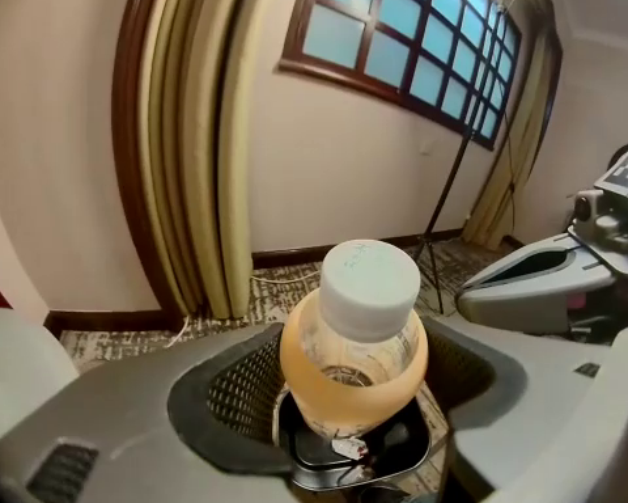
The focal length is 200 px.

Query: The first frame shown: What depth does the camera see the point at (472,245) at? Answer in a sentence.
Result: Seen from the camera, the point at (472,245) lies at a depth of 1.62 m.
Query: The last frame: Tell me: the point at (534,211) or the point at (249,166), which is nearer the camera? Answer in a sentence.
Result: Comparing the point at (534,211) and the point at (249,166), the smaller distance from the camera belongs to the point at (249,166).
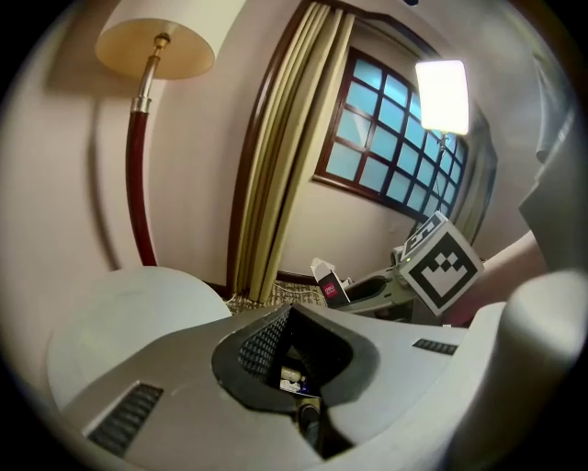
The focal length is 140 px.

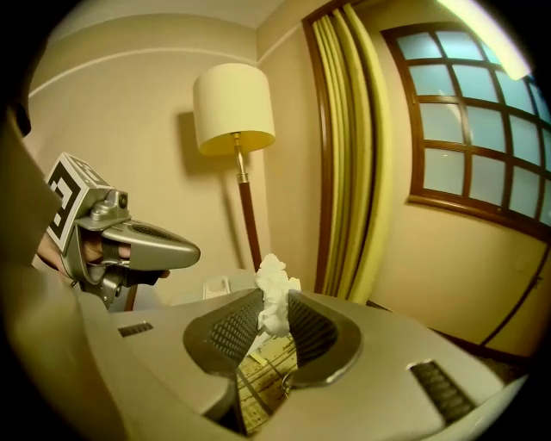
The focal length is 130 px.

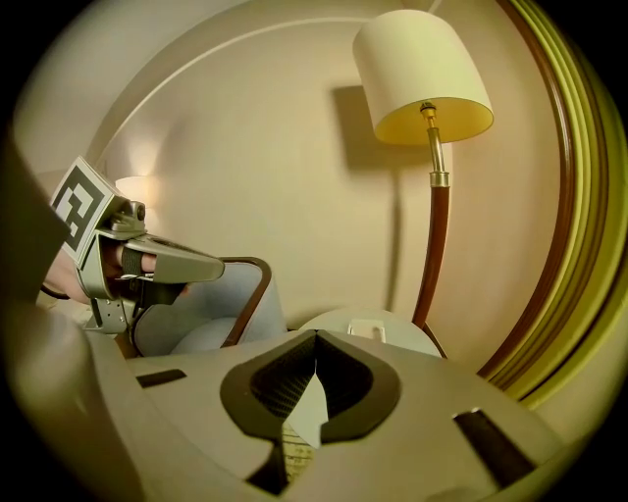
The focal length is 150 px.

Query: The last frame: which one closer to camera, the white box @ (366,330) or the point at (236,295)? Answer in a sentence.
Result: From the camera's viewpoint, the closer of the white box @ (366,330) and the point at (236,295) is the white box @ (366,330).
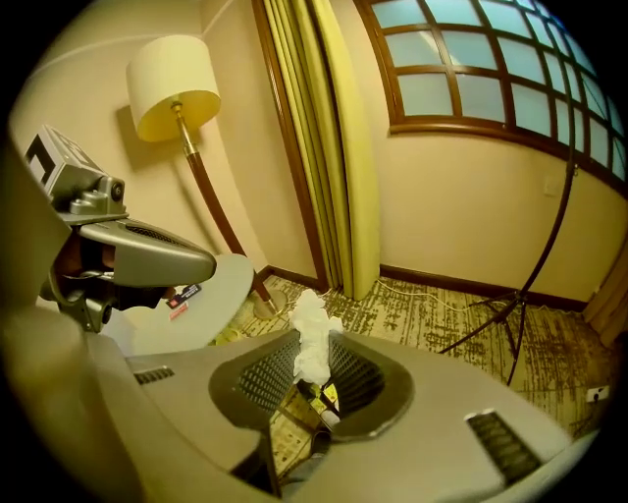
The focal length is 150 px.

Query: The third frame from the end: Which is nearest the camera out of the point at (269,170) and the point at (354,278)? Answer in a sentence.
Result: Comparing how far the point at (269,170) and the point at (354,278) are from the camera, the nearer is the point at (354,278).
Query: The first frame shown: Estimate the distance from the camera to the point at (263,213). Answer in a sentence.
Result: The point at (263,213) lies at roughly 0.89 m from the camera.
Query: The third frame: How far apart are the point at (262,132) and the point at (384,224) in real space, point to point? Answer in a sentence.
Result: Going straight from the point at (262,132) to the point at (384,224) covers 0.71 m.
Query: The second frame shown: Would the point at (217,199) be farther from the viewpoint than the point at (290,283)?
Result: No
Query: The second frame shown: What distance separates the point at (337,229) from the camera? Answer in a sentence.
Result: The point at (337,229) has a depth from the camera of 1.09 m.
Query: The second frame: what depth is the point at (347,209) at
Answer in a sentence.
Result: The estimated depth of the point at (347,209) from the camera is 1.03 m.
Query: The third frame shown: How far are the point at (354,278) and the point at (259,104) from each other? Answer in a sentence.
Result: distance from the point at (354,278) to the point at (259,104) is roughly 1.03 m
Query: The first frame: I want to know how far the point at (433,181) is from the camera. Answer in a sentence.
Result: The distance from the camera to the point at (433,181) is 1.12 m.
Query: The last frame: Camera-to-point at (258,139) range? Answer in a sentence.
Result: The depth at the point at (258,139) is 0.64 m.
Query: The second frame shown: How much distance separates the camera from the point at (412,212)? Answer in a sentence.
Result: The point at (412,212) has a depth from the camera of 1.07 m.
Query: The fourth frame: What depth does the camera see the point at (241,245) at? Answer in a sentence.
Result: The depth at the point at (241,245) is 0.82 m.
